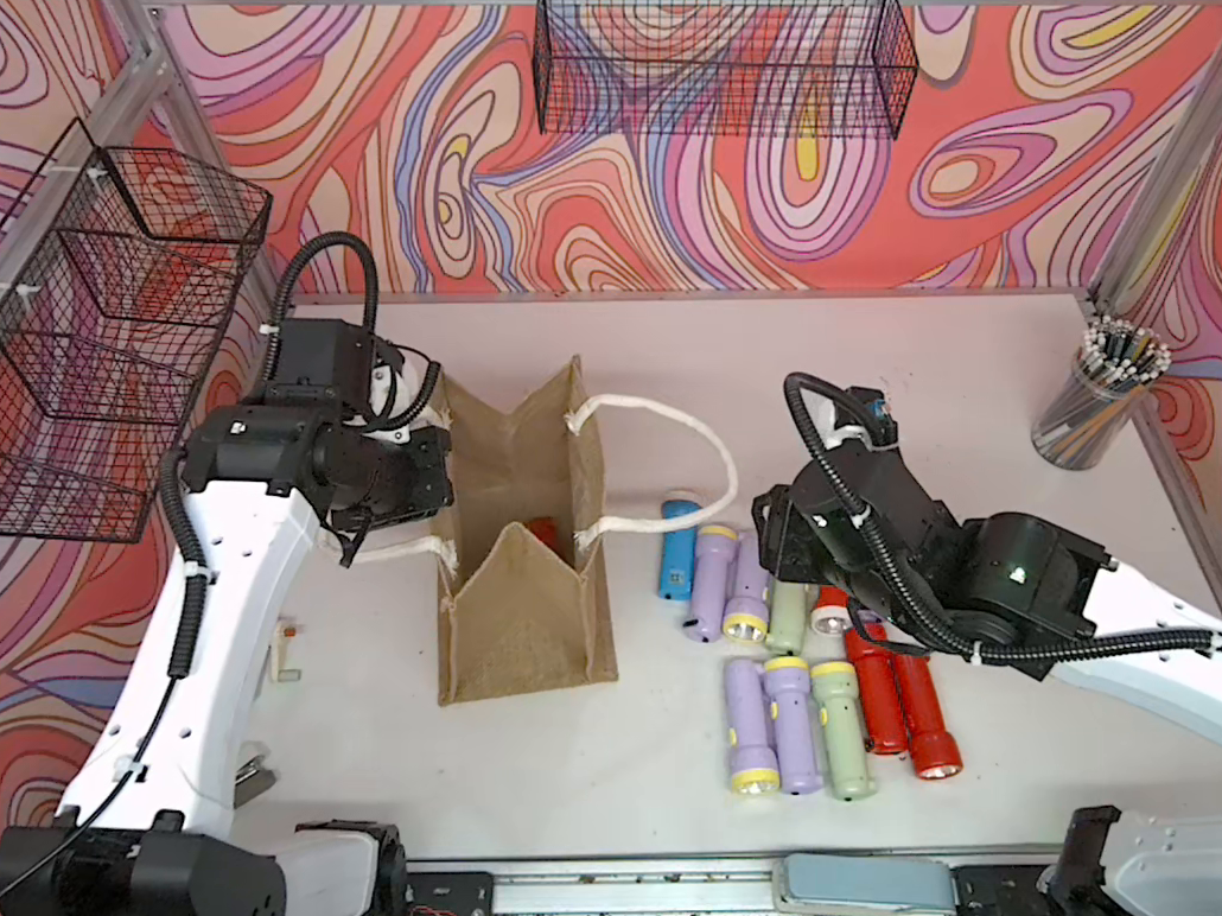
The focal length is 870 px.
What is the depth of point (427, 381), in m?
0.670
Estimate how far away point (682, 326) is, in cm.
127.8
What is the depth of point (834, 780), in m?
0.807
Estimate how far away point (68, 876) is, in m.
0.412
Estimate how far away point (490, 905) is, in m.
0.752
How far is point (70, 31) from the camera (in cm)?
83.8
